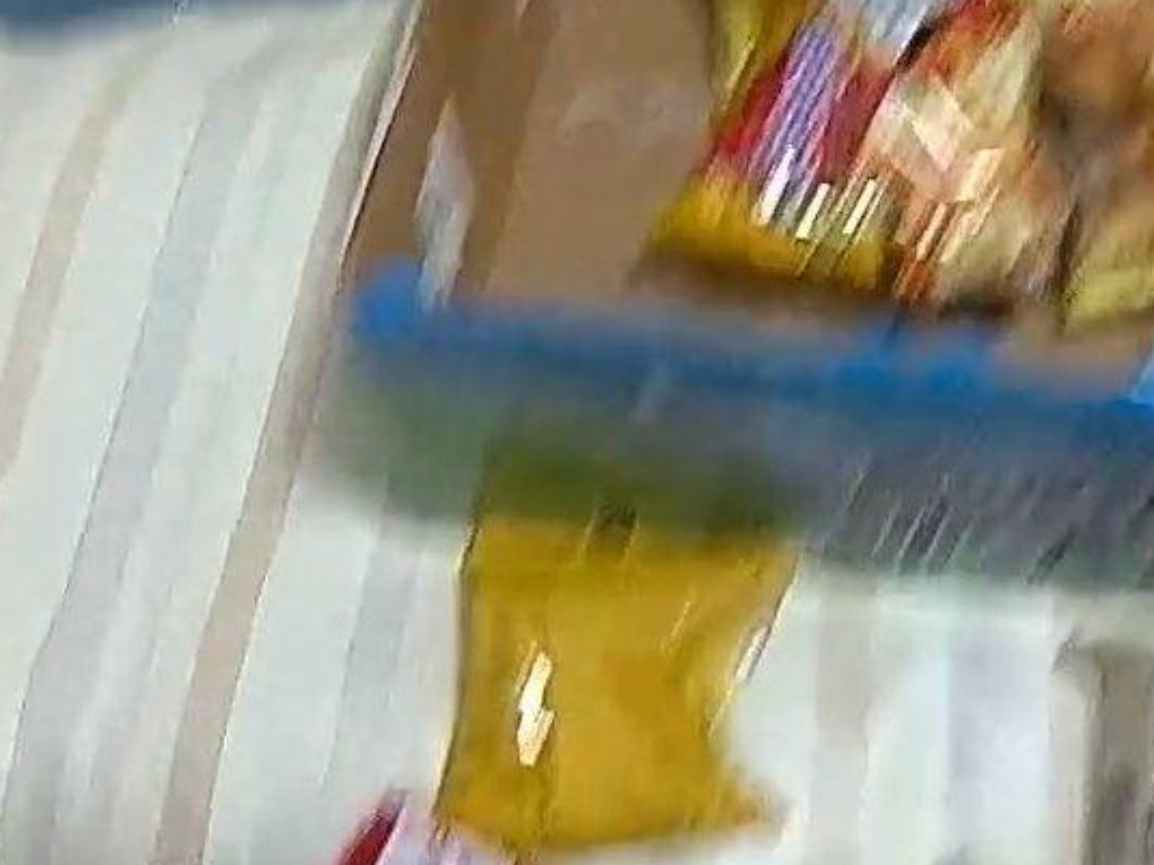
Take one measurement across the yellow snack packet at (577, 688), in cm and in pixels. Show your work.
Actual span ≈ 6.4 cm
Opposite edges: (458, 682), (729, 697)
Apparent span = √((729 − 458)² + (697 − 682)²) = 271 px
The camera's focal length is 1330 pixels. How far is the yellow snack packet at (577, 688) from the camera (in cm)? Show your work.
Depth = focal length × actual span ÷ apparent span = 1330 × 6.4 ÷ 271 = 31.4 cm
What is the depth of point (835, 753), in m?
0.320
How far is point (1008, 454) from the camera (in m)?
0.264
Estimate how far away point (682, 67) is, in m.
0.411
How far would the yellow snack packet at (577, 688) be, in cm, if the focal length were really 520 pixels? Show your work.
Depth = focal length × actual span ÷ apparent span = 520 × 6.4 ÷ 271 = 12.3 cm
